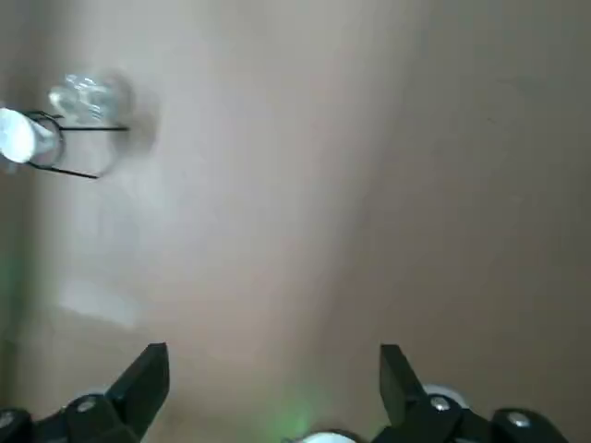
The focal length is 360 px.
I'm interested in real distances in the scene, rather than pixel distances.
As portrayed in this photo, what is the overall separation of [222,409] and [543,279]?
0.631 metres

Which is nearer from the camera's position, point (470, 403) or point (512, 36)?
point (512, 36)

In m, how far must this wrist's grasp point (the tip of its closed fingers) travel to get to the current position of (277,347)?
0.538

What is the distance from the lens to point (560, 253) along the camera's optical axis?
568 mm

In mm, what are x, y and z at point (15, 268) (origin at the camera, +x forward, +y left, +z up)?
(692, 549, -88)

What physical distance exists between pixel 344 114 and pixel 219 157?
0.217 metres

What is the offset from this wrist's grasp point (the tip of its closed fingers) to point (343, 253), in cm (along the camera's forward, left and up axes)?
(45.4, -8.7, 0.3)

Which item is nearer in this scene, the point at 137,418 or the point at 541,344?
the point at 137,418

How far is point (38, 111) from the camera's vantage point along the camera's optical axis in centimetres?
61.5

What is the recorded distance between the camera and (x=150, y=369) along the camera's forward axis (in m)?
0.122

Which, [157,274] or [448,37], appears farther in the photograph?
[157,274]

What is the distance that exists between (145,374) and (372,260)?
1.707ft

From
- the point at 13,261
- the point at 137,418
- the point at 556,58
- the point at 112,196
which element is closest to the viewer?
the point at 137,418

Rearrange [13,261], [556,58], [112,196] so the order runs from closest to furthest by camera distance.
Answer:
[556,58] < [112,196] < [13,261]

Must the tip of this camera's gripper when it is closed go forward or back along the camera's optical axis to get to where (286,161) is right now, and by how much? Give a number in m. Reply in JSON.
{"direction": "forward", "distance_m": 0.431}

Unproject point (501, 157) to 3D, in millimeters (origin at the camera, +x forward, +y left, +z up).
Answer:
(546, -316, 101)

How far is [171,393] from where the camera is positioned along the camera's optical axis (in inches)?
28.08

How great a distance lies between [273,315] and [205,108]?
37.7 centimetres

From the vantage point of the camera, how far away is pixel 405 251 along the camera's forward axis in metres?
0.596

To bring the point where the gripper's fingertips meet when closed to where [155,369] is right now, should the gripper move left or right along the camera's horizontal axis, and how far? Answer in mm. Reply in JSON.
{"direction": "left", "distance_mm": 42}

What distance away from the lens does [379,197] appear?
1.910 feet

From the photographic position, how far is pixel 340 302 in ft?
2.067

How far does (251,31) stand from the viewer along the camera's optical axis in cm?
54.9

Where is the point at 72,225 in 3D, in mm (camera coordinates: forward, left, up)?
(658, 416, -5)

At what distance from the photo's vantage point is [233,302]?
2.143 ft

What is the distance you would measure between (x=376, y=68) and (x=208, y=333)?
1.789 ft

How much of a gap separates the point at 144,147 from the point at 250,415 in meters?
0.547
